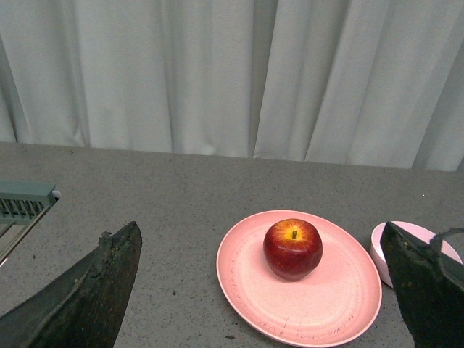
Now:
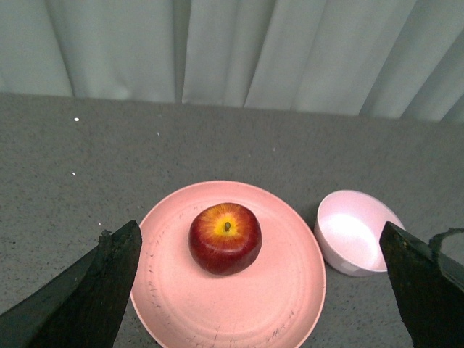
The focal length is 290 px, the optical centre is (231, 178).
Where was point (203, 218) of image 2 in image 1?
[275, 227]
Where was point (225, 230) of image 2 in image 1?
[293, 236]
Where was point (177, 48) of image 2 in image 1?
[252, 116]
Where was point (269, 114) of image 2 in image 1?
[326, 166]
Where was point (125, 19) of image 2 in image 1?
[216, 97]
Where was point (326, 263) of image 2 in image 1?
[383, 282]
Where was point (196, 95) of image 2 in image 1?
[265, 151]
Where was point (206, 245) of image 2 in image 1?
[278, 246]
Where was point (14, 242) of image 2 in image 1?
hidden
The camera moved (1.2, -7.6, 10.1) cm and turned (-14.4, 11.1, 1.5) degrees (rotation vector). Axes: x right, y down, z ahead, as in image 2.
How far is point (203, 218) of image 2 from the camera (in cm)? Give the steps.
Match in image 1: (275, 227)
Lens distortion: small
Without the rotation = (275, 227) rotated by (14.4, -11.1, -1.5) degrees = (218, 153)
Shift in y = 153 − 218 = -65 px
Pixels from centre = 153 − 178 = -25 px
Depth = (focal length × move down − pixels from centre × move ahead) ÷ shift = (290 × (-7.6) − (-25) × 10.1) ÷ (-65) = (-2204 − (-252.5)) ÷ (-65) = -1951.5 ÷ (-65) = 30.0 cm
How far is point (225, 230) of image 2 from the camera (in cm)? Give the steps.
Match in image 1: (293, 236)
Lens distortion: small
Without the rotation = (293, 236) rotated by (14.4, -11.1, -1.5) degrees = (236, 161)
Shift in y = 161 − 230 = -69 px
Pixels from centre = 161 − 178 = -17 px
Depth = (focal length × move down − pixels from centre × move ahead) ÷ shift = (290 × (-7.6) − (-17) × 10.1) ÷ (-69) = (-2204 − (-171.7)) ÷ (-69) = -2032.3 ÷ (-69) = 29.5 cm
